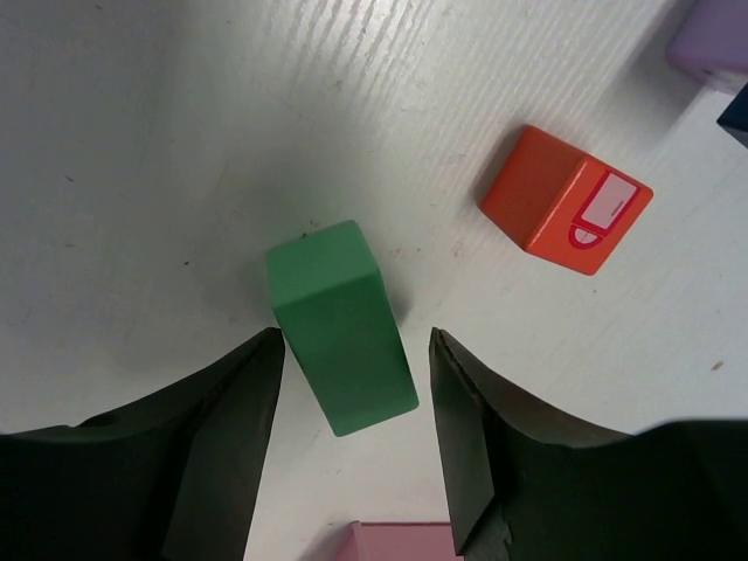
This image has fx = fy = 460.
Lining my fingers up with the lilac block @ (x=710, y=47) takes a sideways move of 0.10 metres right.
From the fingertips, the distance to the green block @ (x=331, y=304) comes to 0.04 metres.
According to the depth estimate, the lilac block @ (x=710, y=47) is 0.12 metres from the camera.
